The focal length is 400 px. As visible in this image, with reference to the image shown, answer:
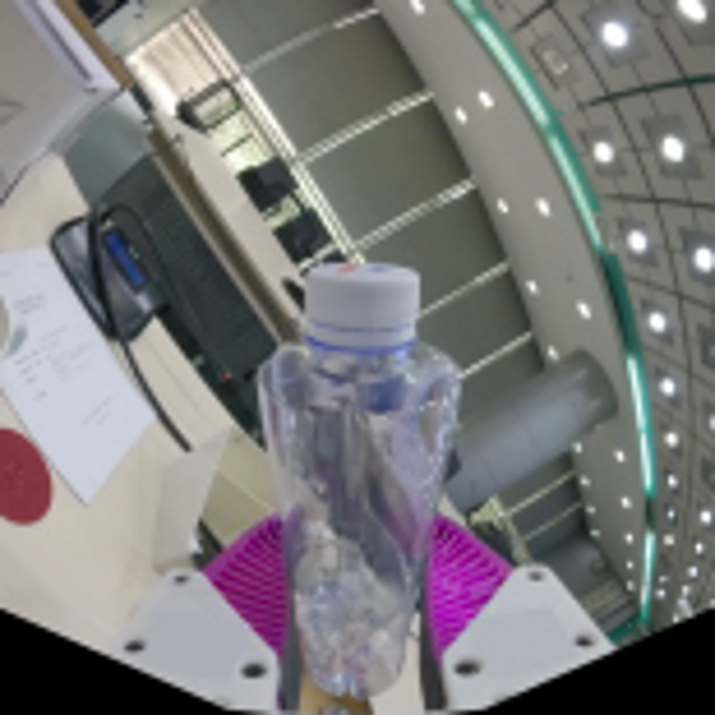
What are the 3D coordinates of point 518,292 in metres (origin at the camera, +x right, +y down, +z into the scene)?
(2.541, -1.019, 5.949)

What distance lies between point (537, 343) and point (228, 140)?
5.63 meters

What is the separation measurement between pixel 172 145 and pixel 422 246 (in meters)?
4.42

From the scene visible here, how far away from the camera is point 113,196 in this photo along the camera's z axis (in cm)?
163.1

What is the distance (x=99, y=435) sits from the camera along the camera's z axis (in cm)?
38.3

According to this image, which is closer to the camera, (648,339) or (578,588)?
(648,339)

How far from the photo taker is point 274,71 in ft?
12.78

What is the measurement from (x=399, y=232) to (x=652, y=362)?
3.57 metres

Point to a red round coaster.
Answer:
[20,477]

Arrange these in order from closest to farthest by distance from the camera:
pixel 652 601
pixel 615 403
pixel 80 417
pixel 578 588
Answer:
1. pixel 80 417
2. pixel 615 403
3. pixel 652 601
4. pixel 578 588

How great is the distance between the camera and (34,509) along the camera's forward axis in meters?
0.25

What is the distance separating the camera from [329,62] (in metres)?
3.95

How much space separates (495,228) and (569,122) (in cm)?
300.1

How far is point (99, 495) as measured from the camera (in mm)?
338

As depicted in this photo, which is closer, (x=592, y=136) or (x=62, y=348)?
(x=62, y=348)

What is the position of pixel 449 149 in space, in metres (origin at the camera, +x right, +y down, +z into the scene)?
(1.230, -2.771, 4.777)

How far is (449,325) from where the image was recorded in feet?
19.87

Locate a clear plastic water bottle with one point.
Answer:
[357, 482]

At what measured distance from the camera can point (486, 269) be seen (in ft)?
18.76
